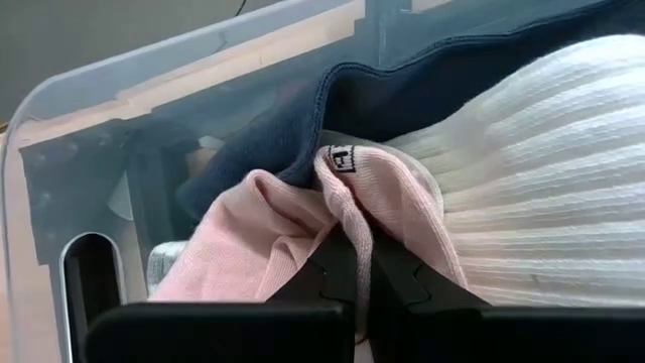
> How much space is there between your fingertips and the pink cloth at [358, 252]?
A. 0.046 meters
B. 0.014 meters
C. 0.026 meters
C
